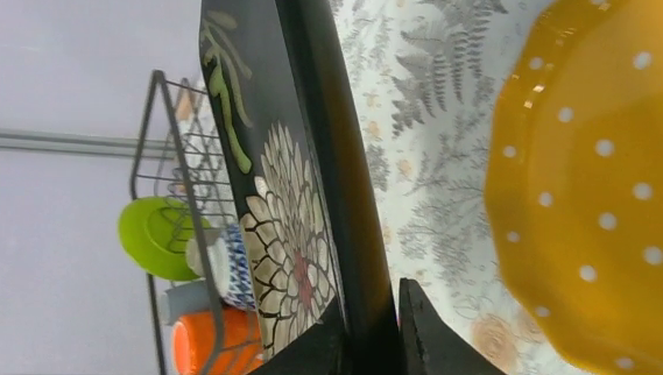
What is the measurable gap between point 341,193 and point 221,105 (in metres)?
0.182

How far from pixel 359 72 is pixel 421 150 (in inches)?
4.80

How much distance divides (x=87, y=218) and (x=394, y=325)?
3.180 ft

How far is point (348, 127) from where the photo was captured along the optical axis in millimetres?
108

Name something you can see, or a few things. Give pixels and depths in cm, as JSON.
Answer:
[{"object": "orange mug", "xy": [199, 344], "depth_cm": 56.5}]

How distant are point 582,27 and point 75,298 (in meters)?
0.894

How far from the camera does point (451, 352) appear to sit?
0.282 feet

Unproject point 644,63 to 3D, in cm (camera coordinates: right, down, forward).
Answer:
(13.8, -5.5, 21.2)

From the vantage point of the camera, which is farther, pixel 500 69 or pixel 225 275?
pixel 225 275

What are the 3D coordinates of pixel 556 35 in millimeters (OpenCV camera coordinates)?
(113, -76, 249)

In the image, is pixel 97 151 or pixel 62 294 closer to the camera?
pixel 62 294

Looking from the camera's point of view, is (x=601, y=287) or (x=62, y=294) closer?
(x=601, y=287)

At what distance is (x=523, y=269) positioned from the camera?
255mm

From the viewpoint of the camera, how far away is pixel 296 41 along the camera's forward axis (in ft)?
0.366

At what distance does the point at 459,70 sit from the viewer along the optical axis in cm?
37.0

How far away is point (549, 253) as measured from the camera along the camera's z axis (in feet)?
0.820

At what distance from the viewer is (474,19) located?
35.9cm

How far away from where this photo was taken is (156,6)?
0.787 meters
